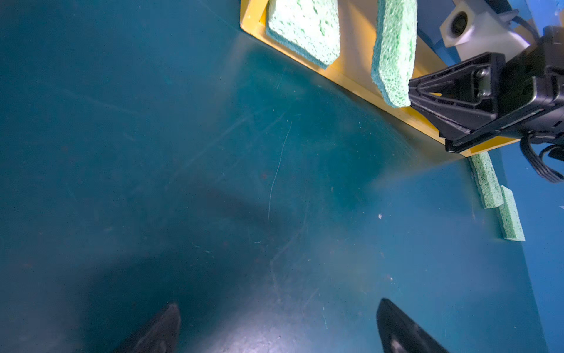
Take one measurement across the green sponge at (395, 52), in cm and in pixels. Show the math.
Real span: about 3.6 cm
Opposite edges: (373, 50), (414, 54)
Apparent span = sqrt((414 - 373)^2 + (54 - 50)^2) = 41 px
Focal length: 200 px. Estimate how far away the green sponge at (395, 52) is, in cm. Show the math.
Distance from the camera = focal length * real span / apparent span = 200 * 3.6 / 41 = 17.6 cm
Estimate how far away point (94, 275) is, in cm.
9.3
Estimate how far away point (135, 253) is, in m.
0.10
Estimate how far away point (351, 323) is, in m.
0.17
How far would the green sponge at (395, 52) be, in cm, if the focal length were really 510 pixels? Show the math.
Distance from the camera = focal length * real span / apparent span = 510 * 3.6 / 41 = 44.8 cm
